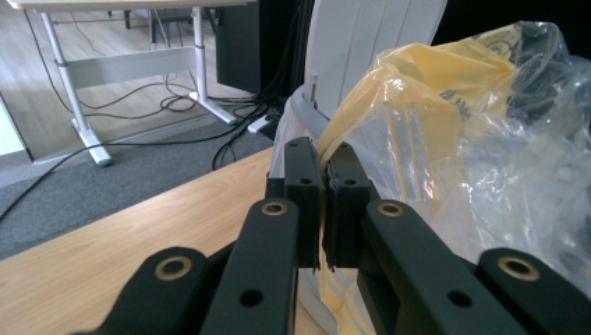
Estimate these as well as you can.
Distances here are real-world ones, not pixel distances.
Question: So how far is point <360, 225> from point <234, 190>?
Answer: about 46.4 centimeters

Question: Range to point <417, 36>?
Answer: about 30.9 centimeters

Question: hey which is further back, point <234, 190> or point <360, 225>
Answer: point <234, 190>

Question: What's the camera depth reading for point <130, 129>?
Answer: about 175.5 centimeters

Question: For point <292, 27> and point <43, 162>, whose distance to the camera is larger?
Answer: point <292, 27>

